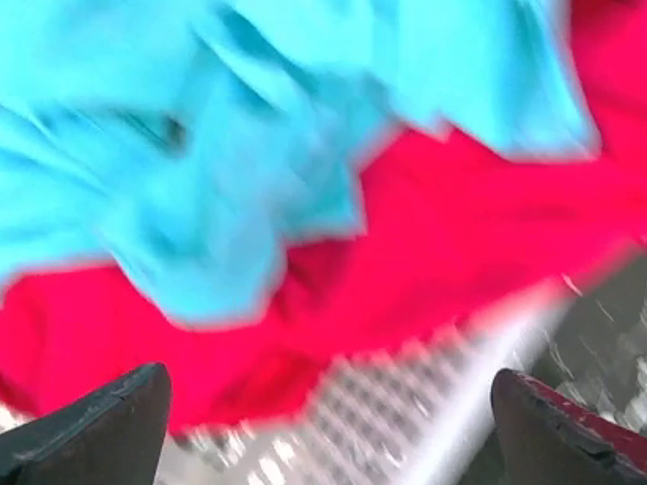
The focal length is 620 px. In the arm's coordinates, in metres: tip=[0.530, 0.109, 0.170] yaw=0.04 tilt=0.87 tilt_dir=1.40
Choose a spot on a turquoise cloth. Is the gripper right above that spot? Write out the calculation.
Turquoise cloth: pixel (188, 84)
Spot straight below the gripper: (273, 347)
Offset right in the picture ≈ -0.035 m
Offset up in the picture ≈ 0.083 m
Picture right, in the arm's axes = (cos(yaw), sin(yaw)) = (cos(0.04), sin(0.04)) = (0.999, 0.040)
Picture up, in the arm's axes = (-sin(yaw), cos(yaw)) = (-0.040, 0.999)
Move = offset right × picture right + offset up × picture up = -0.035 × (0.999, 0.040) + 0.083 × (-0.040, 0.999) = (-0.038, 0.082) m
Goal = tip + move = (0.530, 0.109) + (-0.038, 0.082) = (0.492, 0.191) m
Distance to move = √((-0.038)² + 0.082²) = 0.090 m
Lined up (within 0.02 m)? 0.090 ≥ 0.02, so no
